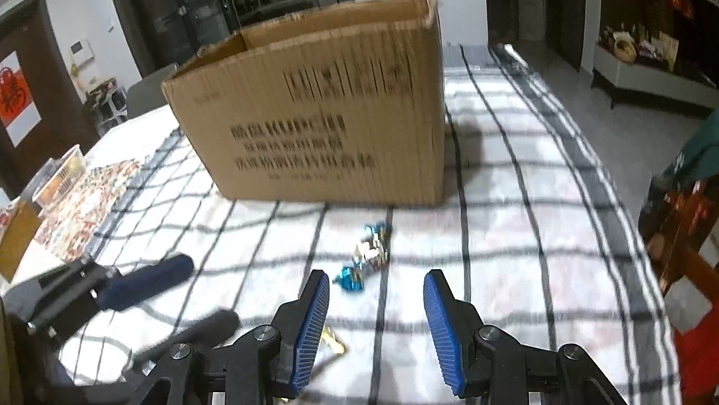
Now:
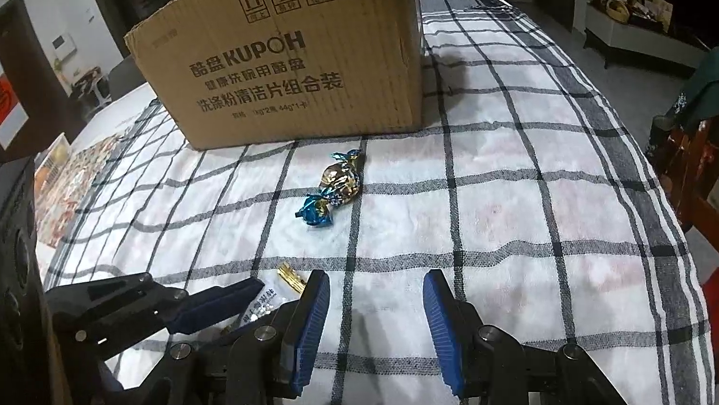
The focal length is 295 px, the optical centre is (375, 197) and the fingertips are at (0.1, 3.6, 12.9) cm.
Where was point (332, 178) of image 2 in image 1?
[364, 249]
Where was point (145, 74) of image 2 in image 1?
[180, 122]
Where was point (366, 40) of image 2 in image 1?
[401, 132]
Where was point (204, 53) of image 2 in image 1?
[246, 119]
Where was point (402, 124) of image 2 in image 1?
[426, 201]
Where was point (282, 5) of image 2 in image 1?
[327, 91]
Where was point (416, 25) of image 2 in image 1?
[443, 105]
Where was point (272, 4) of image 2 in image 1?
[317, 88]
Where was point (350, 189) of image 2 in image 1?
[380, 260]
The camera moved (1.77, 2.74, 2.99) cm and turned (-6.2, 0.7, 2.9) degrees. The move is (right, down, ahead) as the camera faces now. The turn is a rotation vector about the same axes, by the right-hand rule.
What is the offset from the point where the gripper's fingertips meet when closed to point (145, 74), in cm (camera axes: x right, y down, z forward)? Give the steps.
In image 1: (180, 122)
Lens distortion: too large to triangulate
Depth by eye ~ 18.3 cm
Right of the camera ~ -20.3 cm
Down from the camera ~ -10.9 cm
From the fingertips = (right, down, depth) - fingertips = (-20.3, -10.9, 18.3) - (0.1, 3.6, 12.9) = (-20.4, -14.5, 5.4) cm
Between the fingers? no
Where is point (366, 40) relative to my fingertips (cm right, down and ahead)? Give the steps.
In image 1: (401, 132)
Lens distortion: too large to triangulate
Depth by eye ~ 15.5 cm
Right of the camera ~ -0.6 cm
Down from the camera ~ -9.2 cm
From the fingertips = (right, down, depth) - fingertips = (-0.6, -9.2, 15.5) - (0.1, 3.6, 12.9) = (-0.7, -12.8, 2.6) cm
Between the fingers? no
